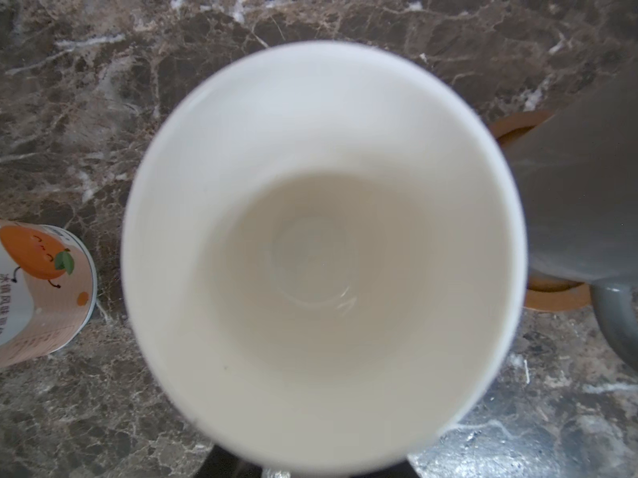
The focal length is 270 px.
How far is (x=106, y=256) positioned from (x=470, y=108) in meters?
0.247

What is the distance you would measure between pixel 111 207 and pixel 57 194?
38 millimetres

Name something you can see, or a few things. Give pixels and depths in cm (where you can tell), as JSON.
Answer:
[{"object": "grey cup", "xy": [608, 186], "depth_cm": 9.1}, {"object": "white cup", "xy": [323, 248]}]

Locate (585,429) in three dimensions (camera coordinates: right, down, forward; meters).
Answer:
(0.152, 0.102, 0.163)

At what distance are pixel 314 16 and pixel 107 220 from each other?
18.4cm

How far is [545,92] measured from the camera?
18.0 centimetres

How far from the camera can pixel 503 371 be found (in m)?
0.164

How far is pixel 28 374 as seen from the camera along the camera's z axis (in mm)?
154

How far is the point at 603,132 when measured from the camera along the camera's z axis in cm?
9.2

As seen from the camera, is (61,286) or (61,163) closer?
(61,286)

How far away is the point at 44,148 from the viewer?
6.54 inches

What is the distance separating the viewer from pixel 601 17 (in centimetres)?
18.6

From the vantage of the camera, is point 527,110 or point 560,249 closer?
point 560,249

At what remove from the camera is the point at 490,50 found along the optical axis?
0.181m

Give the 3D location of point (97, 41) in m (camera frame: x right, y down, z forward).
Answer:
(-0.150, -0.125, 0.173)

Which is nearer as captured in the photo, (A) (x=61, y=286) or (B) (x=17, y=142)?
(A) (x=61, y=286)

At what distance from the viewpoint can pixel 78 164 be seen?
0.166 metres

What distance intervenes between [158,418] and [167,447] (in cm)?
1.7
